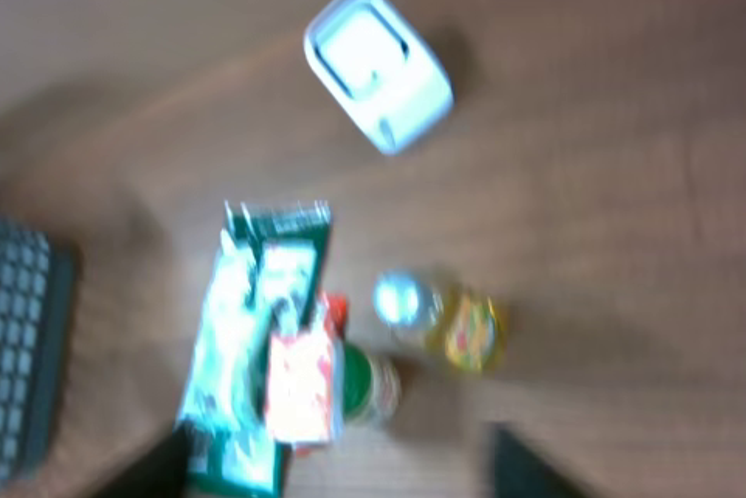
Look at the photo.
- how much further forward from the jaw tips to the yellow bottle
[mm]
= 193
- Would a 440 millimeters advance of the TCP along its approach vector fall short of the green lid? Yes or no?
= No.
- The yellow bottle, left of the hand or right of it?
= right
